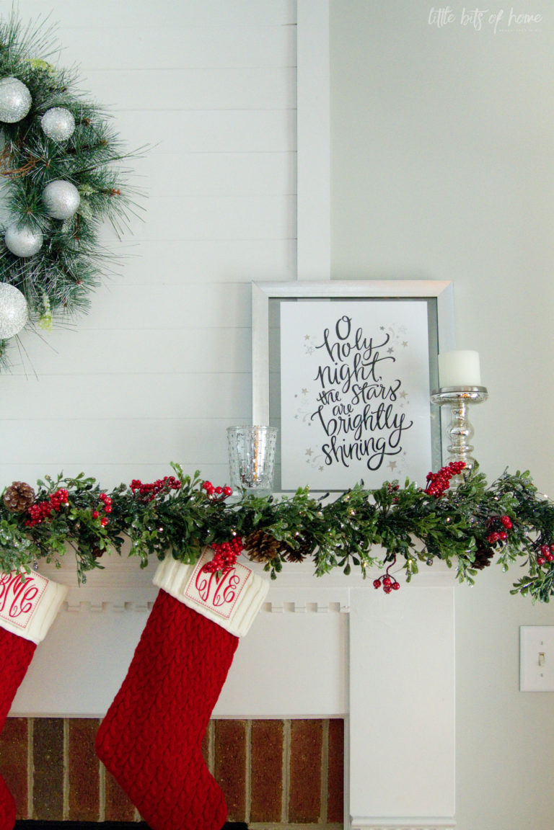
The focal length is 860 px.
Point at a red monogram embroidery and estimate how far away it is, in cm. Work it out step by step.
Pixel: (217, 587)
Edges: (185, 589), (243, 585)
Apparent size = sqrt((243 - 185)^2 + (589 - 585)^2) = 58 px
Real size: about 9.0 cm
Distance = focal length * real size / apparent size = 860 * 9.0 / 58 = 133.4 cm
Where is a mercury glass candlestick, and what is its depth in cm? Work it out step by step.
Pixel: (460, 418)
Edges: (453, 481), (459, 386)
Apparent size = sqrt((459 - 453)^2 + (481 - 386)^2) = 95 px
Real size: about 16.0 cm
Distance = focal length * real size / apparent size = 860 * 16.0 / 95 = 144.8 cm
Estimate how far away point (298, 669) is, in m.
1.467
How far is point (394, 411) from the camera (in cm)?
152.7
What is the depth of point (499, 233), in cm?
157.2
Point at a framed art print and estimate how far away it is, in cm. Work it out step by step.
Pixel: (349, 378)
Edges: (340, 490), (357, 280)
Apparent size = sqrt((357 - 340)^2 + (490 - 280)^2) = 211 px
Real size: about 37.5 cm
Distance = focal length * real size / apparent size = 860 * 37.5 / 211 = 152.8 cm
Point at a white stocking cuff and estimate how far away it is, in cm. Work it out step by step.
Pixel: (215, 591)
Edges: (156, 570), (260, 607)
Apparent size = sqrt((260 - 156)^2 + (607 - 570)^2) = 110 px
Real size: about 17.1 cm
Distance = focal length * real size / apparent size = 860 * 17.1 / 110 = 133.7 cm
